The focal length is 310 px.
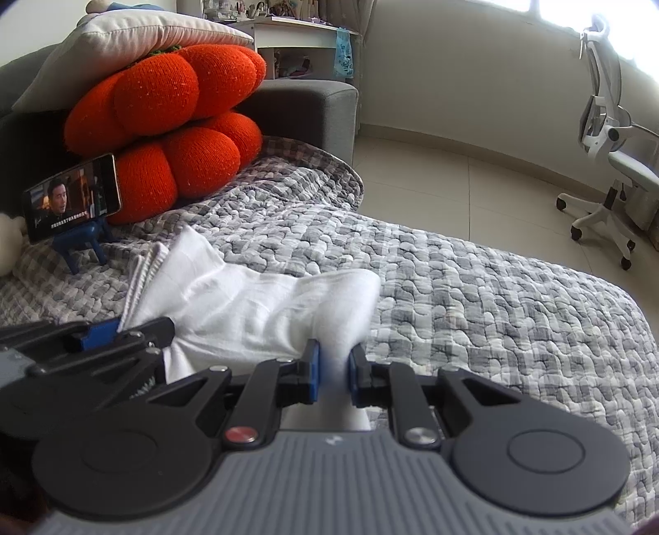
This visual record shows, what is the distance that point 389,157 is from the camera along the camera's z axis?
1660 millimetres

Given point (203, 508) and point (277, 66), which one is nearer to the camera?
point (203, 508)

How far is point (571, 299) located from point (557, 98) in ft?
6.103

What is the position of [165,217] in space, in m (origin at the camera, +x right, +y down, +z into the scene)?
(-0.226, -0.076, 0.372)

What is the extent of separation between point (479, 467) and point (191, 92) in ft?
1.465

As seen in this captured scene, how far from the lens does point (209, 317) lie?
17.6cm

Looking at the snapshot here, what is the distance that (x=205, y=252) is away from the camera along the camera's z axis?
19.7 centimetres

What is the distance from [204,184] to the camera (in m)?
0.393

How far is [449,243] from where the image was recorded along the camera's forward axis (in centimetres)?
34.5

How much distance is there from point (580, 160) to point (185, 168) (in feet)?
7.162

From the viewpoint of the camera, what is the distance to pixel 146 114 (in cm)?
30.2

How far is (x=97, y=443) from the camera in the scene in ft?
0.139

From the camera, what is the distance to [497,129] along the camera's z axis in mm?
1570

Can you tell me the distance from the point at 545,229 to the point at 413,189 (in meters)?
0.672

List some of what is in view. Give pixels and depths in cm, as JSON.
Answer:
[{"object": "grey quilted bed cover", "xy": [494, 313], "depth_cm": 25.2}, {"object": "white garment", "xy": [264, 305], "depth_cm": 18.4}]

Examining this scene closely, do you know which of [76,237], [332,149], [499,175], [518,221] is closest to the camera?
[76,237]

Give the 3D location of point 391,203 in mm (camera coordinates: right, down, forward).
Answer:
(261, -297, 1261)

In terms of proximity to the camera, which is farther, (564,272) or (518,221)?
(518,221)
